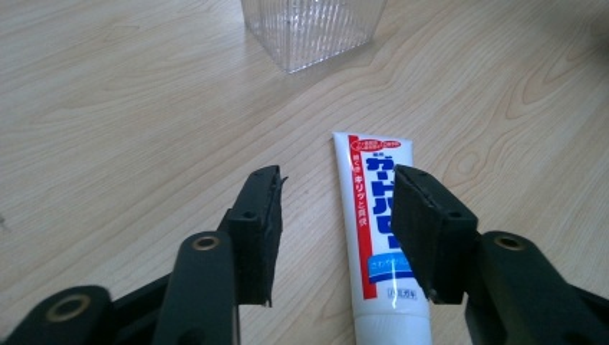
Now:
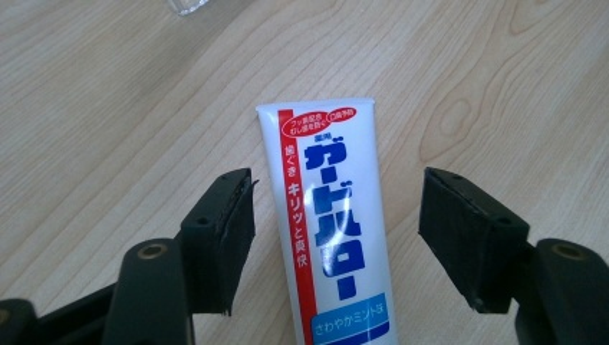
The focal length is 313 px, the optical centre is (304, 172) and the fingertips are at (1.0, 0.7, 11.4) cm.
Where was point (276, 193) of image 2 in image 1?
[344, 181]
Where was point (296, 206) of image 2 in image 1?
[360, 189]
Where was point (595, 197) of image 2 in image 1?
[575, 234]
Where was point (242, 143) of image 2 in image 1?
[318, 153]
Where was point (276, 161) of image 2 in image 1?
[346, 162]
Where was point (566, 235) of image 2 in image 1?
[554, 256]
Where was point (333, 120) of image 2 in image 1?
[385, 146]
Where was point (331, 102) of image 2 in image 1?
[383, 137]
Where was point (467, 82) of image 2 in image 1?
[477, 142]
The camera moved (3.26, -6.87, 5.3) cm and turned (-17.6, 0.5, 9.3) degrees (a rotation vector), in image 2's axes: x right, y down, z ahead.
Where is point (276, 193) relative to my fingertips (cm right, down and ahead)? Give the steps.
In image 1: (344, 181)
Lens distortion: small
Without the rotation = (344, 181) rotated by (17.6, -0.5, -9.3) degrees = (336, 76)
Parallax in y = 76 − 193 = -117 px
Pixels from centre = 76 − 172 = -96 px
Depth = (focal length × move down − pixels from centre × move ahead) ÷ parallax = (313 × (-6.87) − (-96) × 5.3) ÷ (-117) = (-2150.31 − (-508.8)) ÷ (-117) = -1641.51 ÷ (-117) = 14.0 cm
Right of the camera = (x − centre x) × depth ÷ focal length = (276 − 304) × 14.0 ÷ 313 = -1.3 cm
Down from the camera = (y − centre y) × depth ÷ focal length = (193 − 172) × 14.0 ÷ 313 = 0.9 cm
From the fingertips = (right, down, depth) − fingertips = (-1.3, 0.9, 14.0) − (1.0, 0.7, 11.4) = (-2.3, 0.2, 2.6) cm
Between the fingers? no
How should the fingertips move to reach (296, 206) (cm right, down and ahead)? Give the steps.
In image 1: (360, 189)
Lens distortion: small
Without the rotation = (360, 189) rotated by (17.6, -0.5, -9.3) degrees = (353, 82)
Parallax in y = 82 − 206 = -124 px
Pixels from centre = 82 − 172 = -90 px
Depth = (focal length × move down − pixels from centre × move ahead) ÷ parallax = (313 × (-6.87) − (-90) × 5.3) ÷ (-124) = (-2150.31 − (-477)) ÷ (-124) = -1673.31 ÷ (-124) = 13.5 cm
Right of the camera = (x − centre x) × depth ÷ focal length = (296 − 304) × 13.5 ÷ 313 = -0.3 cm
Down from the camera = (y − centre y) × depth ÷ focal length = (206 − 172) × 13.5 ÷ 313 = 1.5 cm
From the fingertips = (right, down, depth) − fingertips = (-0.3, 1.5, 13.5) − (1.0, 0.7, 11.4) = (-1.3, 0.8, 2.1) cm
Between the fingers? no
